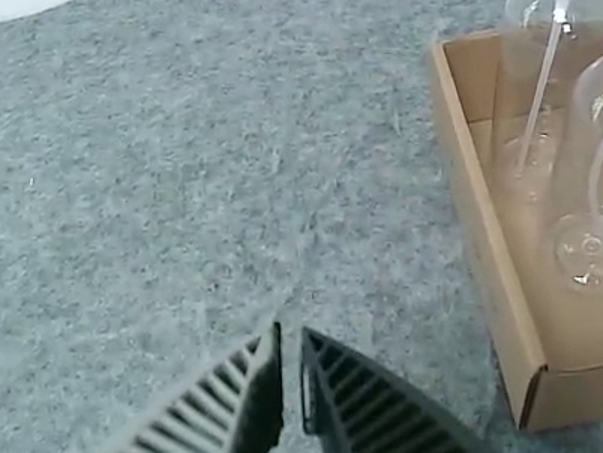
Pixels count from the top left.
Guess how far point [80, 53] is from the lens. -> 44.6 cm
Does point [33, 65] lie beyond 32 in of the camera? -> no
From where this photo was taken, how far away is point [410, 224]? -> 31.0 cm
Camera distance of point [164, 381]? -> 28.3 cm
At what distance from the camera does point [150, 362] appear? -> 29.1 cm
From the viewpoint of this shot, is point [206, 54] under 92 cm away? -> yes
